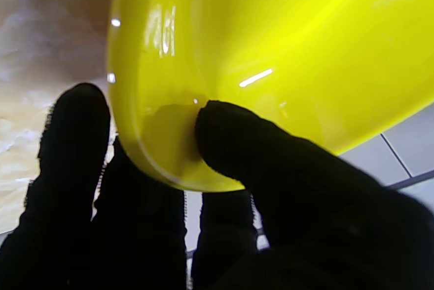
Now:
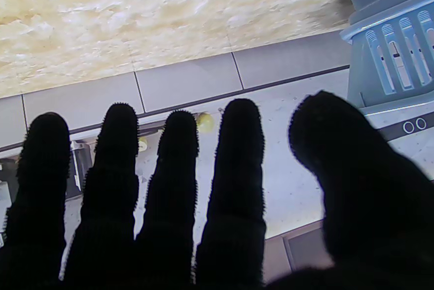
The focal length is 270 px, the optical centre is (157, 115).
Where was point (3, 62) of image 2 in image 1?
[2, 192]
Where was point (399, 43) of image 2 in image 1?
out of view
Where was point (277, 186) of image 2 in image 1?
out of view
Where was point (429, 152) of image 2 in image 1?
out of view
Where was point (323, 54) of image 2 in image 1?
out of view
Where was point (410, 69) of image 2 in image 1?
out of view
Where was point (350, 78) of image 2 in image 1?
out of view
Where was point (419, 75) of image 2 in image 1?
out of view
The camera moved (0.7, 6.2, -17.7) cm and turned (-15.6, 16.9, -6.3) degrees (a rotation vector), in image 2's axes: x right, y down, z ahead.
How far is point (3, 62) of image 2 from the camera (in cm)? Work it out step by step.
Match in image 1: (2, 192)
Lens distortion: small
Corrected for the turn = (2, 192) rotated by (15.6, -16.9, 6.3) degrees = (-127, 100)
Parallax in x = -127 − 3 = -130 px
Pixels from centre = -127 − 157 = -284 px
Depth = (focal length × move right − pixels from centre × move ahead) / parallax = (270 × 0.7 − (-284) × (-17.7)) / (-130) = (189 − 5026.8) / (-130) = -4837.8 / (-130) = 37.2 cm
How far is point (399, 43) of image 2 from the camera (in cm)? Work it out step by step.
Match in image 1: out of view, so can't triangulate
Estimated depth ≈ 38.5 cm
